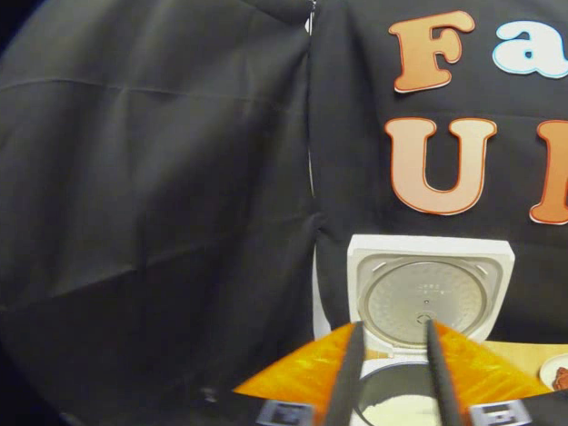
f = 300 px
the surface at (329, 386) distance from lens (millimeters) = 94
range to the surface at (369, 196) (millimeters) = 937
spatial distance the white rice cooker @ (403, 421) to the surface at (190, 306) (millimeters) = 545
